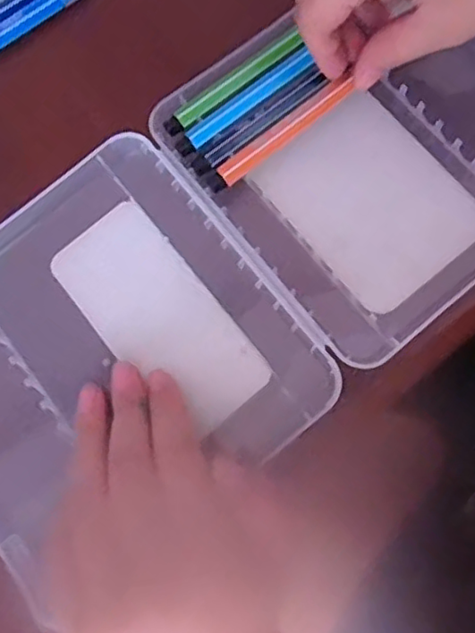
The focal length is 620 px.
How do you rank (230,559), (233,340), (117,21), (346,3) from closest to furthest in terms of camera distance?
(346,3) → (230,559) → (233,340) → (117,21)

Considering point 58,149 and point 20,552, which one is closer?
point 20,552

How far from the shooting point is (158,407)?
0.267 metres

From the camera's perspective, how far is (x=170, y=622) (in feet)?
0.804

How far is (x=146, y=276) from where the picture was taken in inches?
11.41

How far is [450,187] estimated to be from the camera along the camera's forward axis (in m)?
0.283

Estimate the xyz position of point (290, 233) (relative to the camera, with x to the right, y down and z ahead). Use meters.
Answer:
(0.025, -0.039, 0.284)

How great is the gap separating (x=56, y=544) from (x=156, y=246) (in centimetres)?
13.1

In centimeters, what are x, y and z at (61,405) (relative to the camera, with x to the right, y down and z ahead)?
(-7.6, 3.8, 27.7)

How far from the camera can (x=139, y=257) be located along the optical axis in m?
0.292

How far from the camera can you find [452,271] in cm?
27.6

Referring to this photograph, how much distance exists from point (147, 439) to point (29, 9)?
22.3 centimetres

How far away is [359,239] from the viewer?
28.4 cm

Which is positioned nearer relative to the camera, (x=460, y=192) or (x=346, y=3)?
(x=346, y=3)

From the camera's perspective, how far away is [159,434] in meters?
0.260

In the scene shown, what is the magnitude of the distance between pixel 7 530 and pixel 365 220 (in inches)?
8.11

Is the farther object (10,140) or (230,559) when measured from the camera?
(10,140)

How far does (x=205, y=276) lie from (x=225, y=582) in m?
0.126

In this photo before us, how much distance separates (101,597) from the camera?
23.8cm

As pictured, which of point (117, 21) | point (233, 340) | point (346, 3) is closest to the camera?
point (346, 3)

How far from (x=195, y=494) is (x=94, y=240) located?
0.126 meters

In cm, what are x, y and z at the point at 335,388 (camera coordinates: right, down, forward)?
(4.0, 2.9, 25.5)

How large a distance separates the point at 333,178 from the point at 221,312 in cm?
8.4
